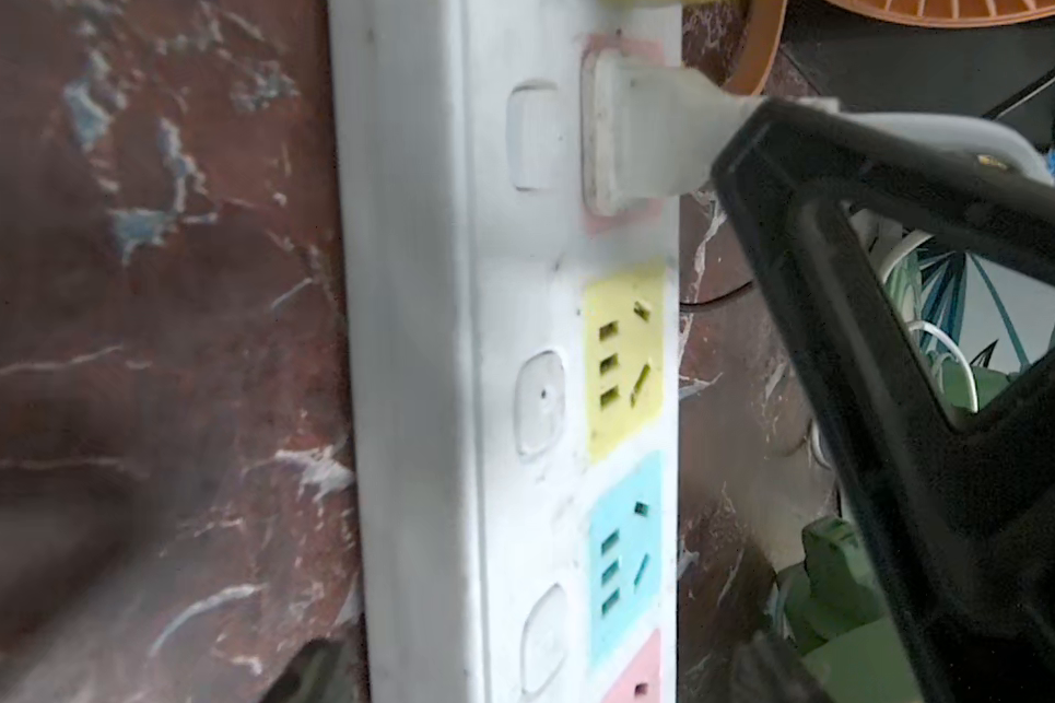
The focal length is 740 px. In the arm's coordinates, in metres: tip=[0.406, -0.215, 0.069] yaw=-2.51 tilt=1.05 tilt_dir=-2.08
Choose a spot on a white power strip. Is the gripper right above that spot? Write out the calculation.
White power strip: at (517, 546)
Spot straight below the gripper: (286, 561)
Error right in the image ~ 0.022 m
Error up in the image ~ 0.001 m
Image right, in the arm's axes = (cos(yaw), sin(yaw)) = (cos(-2.51), sin(-2.51)) = (-0.807, -0.590)
Image up, in the arm's axes = (-sin(yaw), cos(yaw)) = (0.590, -0.807)
Move = error right * image right + error up * image up = 0.022 * (-0.807, -0.590) + 0.001 * (0.590, -0.807) = (-0.017, -0.014) m
Goal = tip + move = (0.406, -0.215) + (-0.017, -0.014) = (0.389, -0.229) m
Length of the move = sqrt((-0.017)**2 + (-0.014)**2) = 0.022 m
Lined up (within 0.02 m)? 0.022 >= 0.02, so no
